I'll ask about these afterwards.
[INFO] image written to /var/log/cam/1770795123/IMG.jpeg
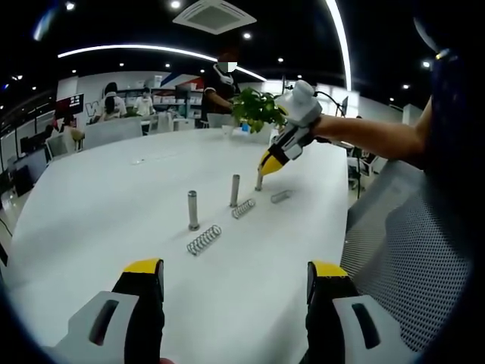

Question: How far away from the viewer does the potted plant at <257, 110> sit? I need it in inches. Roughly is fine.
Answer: It's 30 inches away.

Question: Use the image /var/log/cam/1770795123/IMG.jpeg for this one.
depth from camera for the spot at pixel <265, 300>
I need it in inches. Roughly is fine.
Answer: I'd estimate 5 inches.

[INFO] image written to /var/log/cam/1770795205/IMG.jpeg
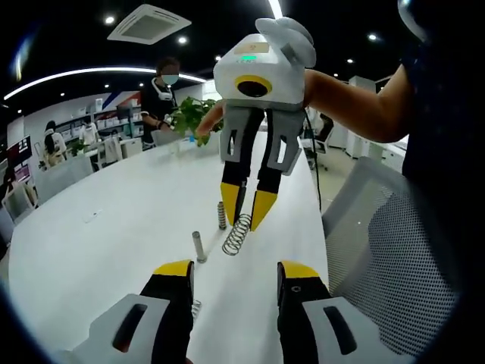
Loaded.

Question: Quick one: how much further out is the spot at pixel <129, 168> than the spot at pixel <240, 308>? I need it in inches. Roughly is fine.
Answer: 21 inches farther.

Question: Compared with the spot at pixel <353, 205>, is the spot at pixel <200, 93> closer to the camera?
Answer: Nope

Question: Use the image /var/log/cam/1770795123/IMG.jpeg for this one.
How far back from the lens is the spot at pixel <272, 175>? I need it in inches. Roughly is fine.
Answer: Close to 17 inches.

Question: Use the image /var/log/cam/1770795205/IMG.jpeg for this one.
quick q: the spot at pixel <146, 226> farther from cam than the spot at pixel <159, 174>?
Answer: Nope

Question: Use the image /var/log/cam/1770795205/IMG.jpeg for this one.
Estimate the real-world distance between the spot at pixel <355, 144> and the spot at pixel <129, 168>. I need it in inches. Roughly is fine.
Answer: roughly 196 inches

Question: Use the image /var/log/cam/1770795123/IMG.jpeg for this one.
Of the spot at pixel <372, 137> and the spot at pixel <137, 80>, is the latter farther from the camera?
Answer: Yep

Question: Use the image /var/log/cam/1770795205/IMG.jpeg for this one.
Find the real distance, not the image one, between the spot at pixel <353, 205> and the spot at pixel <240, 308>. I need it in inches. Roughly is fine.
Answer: I get 11 inches.

